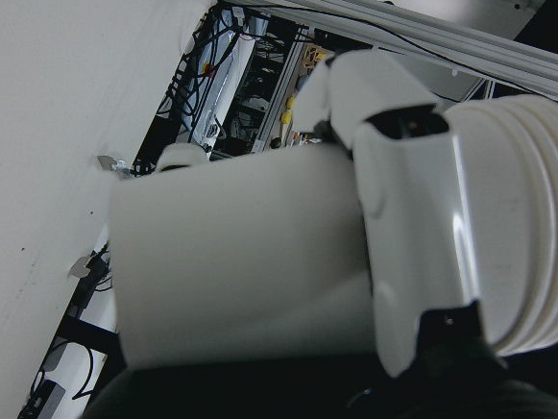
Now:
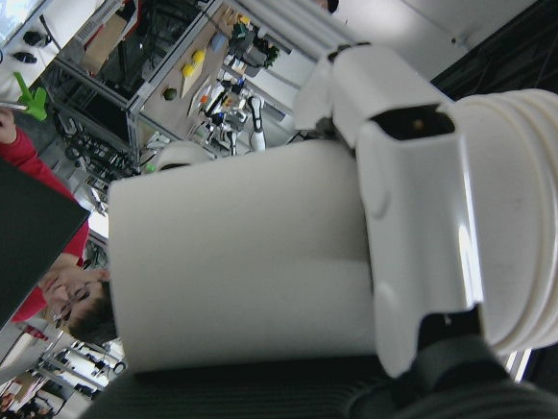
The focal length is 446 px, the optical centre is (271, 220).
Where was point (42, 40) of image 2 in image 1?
[214, 131]
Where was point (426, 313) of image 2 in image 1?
moved
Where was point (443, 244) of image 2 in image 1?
moved
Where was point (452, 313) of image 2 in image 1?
moved
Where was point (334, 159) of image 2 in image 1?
moved
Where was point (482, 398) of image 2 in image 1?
on the gripper
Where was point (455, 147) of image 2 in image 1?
moved
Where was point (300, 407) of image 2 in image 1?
on the gripper
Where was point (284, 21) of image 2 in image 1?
[476, 58]
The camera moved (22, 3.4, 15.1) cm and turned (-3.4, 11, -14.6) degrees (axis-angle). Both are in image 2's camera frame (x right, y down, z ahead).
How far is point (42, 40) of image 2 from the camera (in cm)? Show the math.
Match in image 1: (214, 131)
Lens distortion: small
Without the rotation = (214, 131) rotated by (3.4, -11, 14.6) degrees = (153, 76)
Shift in x = 153 − 42 = 111 px
Pixels from centre = 153 − 271 = -118 px
Depth = (focal length × move right − pixels from centre × move ahead) / shift = (446 × 22 − (-118) × 15.1) / 111 = (9812 − (-1781.8)) / 111 = 11593.8 / 111 = 104.4 cm
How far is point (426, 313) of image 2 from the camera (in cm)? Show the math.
Match in image 1: it moved, so can't triangulate
Depth ≈ 7.5 cm
